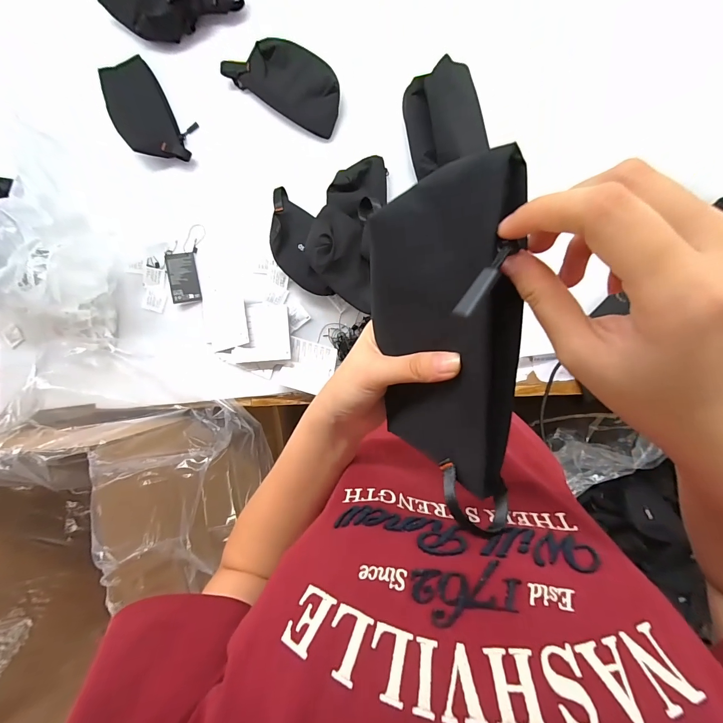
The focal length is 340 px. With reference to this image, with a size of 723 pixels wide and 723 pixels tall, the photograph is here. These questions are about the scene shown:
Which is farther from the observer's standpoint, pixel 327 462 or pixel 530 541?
pixel 327 462

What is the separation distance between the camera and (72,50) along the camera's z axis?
2.096ft

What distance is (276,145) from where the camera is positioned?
0.602 m

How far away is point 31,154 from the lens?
0.548 metres

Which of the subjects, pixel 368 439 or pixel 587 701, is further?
pixel 368 439

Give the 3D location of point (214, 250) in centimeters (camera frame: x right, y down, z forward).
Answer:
(-27.4, -20.7, 63.1)

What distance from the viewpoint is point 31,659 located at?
703mm

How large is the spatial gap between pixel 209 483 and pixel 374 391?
439mm

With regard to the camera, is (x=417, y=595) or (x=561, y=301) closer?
(x=561, y=301)

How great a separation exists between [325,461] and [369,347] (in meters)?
0.104

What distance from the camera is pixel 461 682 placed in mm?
156

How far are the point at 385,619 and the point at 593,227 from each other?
0.646 ft

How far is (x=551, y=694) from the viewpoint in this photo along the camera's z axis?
0.149 meters

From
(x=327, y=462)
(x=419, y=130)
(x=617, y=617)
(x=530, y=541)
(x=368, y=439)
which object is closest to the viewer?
(x=617, y=617)

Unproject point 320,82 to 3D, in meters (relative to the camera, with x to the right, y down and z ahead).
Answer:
(-0.069, -0.462, 0.560)

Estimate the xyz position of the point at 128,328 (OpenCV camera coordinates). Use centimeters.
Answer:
(-44.7, -6.3, 65.2)

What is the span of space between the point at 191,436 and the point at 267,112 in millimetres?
595

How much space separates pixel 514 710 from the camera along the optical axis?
14.8cm

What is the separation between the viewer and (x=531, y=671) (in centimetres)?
15.5

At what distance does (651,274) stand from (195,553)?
0.661 m

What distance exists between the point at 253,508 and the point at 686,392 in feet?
1.048

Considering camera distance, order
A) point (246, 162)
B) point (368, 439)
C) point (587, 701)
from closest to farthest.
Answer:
point (587, 701)
point (368, 439)
point (246, 162)

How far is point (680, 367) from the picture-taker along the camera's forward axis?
12.0cm
